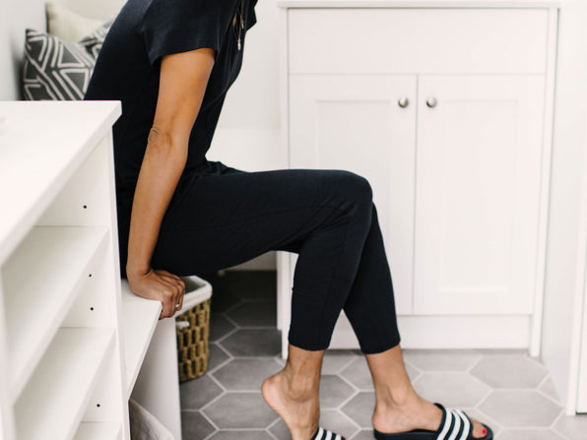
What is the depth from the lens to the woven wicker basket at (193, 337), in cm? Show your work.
Edges: (193, 279), (190, 381)
Real span across the line of sight ≈ 26.6 cm
Apparent span = √((193 - 190)² + (381 - 279)²) = 102 px
Focal length ≈ 960 px
Distance from the camera = focal length × real span / apparent span = 960 × 26.6 / 102 = 250.4 cm
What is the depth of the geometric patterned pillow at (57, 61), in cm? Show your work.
Edges: (21, 64), (94, 64)
Real span across the line of sight ≈ 17.6 cm
Apparent span = 94 - 21 = 73 px
Distance from the camera = focal length × real span / apparent span = 960 × 17.6 / 73 = 231.5 cm
